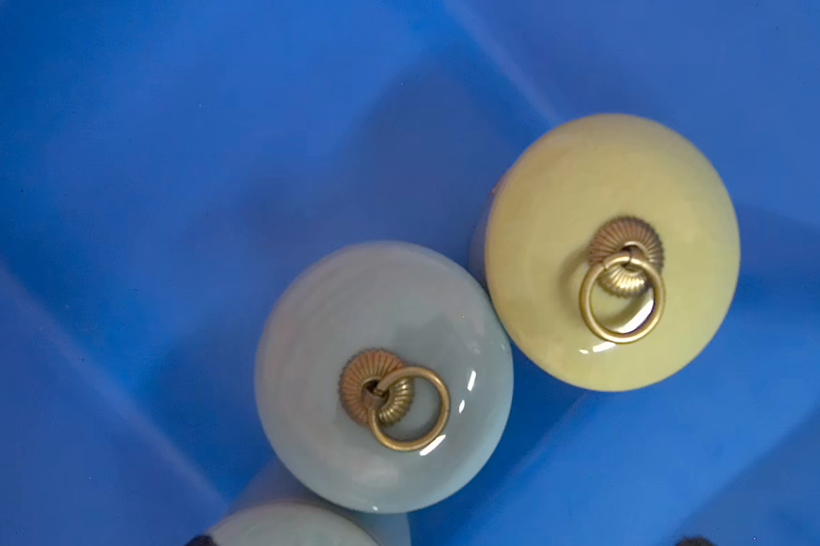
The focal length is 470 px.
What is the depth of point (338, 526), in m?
0.147
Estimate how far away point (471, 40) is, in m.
0.227
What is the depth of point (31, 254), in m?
0.227
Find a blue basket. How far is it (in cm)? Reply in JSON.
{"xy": [233, 78], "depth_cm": 22.6}
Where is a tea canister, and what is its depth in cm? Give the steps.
Location: (604, 247)
Opposite edges: (526, 353), (698, 150)
Span in the image = sqrt((698 - 526)^2 + (353 - 150)^2) = 266 px
Actual span ≈ 7.9 cm
Distance = focal length * actual span / span in the image = 470 * 7.9 / 266 = 14.0 cm
